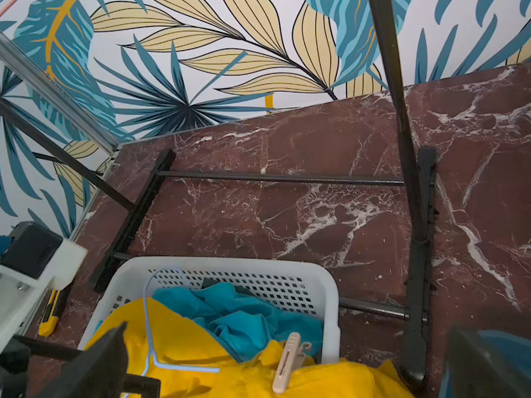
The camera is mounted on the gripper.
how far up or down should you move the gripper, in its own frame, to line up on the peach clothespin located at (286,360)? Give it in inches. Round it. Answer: down by 9
